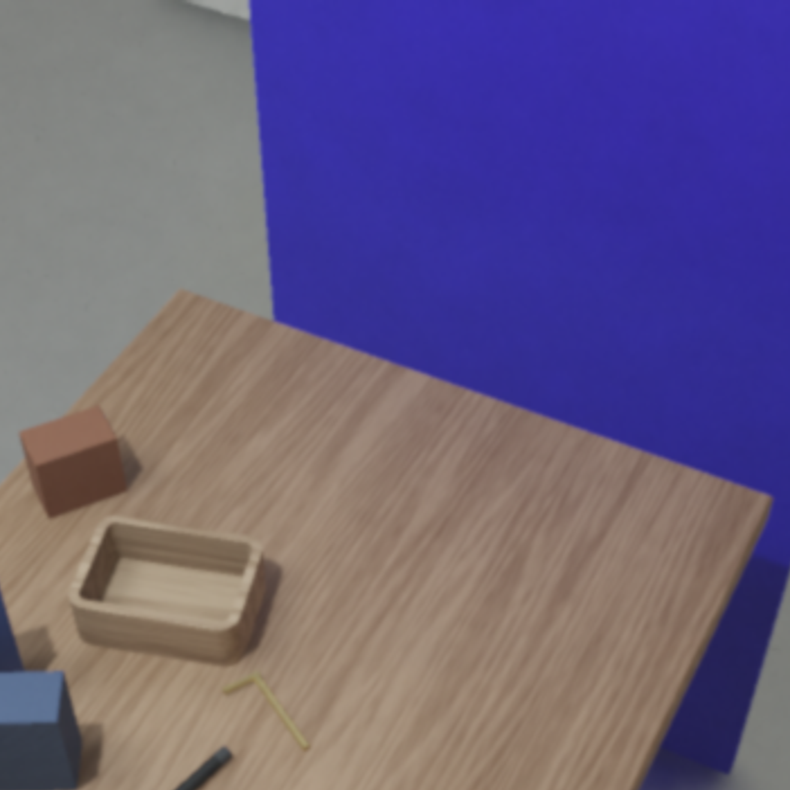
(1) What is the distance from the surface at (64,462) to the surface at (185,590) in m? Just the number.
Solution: 0.131
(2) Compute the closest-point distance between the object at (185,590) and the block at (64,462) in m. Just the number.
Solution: 0.055
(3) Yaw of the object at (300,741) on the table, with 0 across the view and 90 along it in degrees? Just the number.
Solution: 58
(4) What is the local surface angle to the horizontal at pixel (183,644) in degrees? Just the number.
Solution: 90
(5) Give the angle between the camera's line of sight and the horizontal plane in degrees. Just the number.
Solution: 44
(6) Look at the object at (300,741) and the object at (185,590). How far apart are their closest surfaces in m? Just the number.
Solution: 0.015
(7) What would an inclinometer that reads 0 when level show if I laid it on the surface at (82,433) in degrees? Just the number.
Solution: 1
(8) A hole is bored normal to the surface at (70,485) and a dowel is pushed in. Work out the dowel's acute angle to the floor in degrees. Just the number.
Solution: 0
